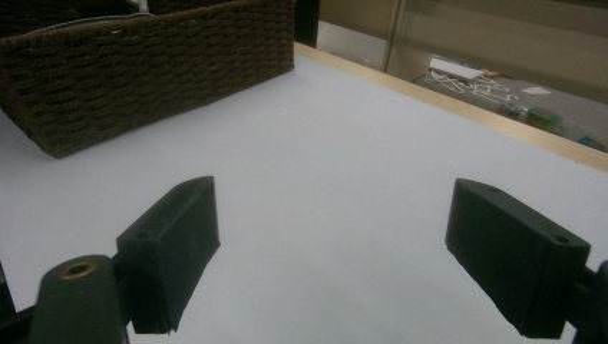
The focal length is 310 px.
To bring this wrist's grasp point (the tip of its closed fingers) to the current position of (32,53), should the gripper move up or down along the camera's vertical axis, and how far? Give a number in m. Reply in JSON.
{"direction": "up", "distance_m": 0.114}

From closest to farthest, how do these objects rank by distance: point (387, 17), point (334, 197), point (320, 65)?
point (334, 197) < point (320, 65) < point (387, 17)

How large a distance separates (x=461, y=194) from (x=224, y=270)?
0.635 ft

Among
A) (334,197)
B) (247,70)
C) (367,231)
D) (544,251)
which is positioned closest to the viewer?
(544,251)

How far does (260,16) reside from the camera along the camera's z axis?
44.5 cm

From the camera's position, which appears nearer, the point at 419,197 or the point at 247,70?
the point at 419,197

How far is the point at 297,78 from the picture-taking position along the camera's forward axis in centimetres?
52.1

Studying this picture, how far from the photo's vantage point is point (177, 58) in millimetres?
381

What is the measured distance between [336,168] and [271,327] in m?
0.181

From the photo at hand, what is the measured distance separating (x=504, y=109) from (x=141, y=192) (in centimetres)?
203.9

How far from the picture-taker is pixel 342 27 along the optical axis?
2.089 meters

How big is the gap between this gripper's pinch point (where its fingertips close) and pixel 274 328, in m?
0.140

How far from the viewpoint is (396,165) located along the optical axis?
34.7 centimetres

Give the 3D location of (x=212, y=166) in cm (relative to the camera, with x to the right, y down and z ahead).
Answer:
(-9.7, -0.5, 33.5)

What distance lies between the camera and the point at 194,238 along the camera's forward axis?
0.270 ft

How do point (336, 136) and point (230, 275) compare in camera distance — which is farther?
point (336, 136)

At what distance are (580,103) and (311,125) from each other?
2.230 metres

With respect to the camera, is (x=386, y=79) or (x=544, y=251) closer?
(x=544, y=251)

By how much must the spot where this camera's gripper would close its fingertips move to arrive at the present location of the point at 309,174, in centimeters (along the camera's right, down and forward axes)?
(-0.3, -0.4, 22.0)

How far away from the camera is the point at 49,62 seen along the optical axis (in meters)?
0.292

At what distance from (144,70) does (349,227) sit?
0.291 metres

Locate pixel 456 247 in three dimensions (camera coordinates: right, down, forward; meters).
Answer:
(0.051, 0.025, 0.103)

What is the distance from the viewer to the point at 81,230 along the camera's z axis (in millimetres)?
265

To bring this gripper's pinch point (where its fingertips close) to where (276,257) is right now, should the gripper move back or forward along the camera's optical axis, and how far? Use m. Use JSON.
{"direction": "forward", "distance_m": 0.139}

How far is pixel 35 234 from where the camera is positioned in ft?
0.851

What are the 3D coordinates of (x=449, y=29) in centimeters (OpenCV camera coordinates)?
(71.0, -69.5, 150.9)

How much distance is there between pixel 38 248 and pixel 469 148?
445 millimetres
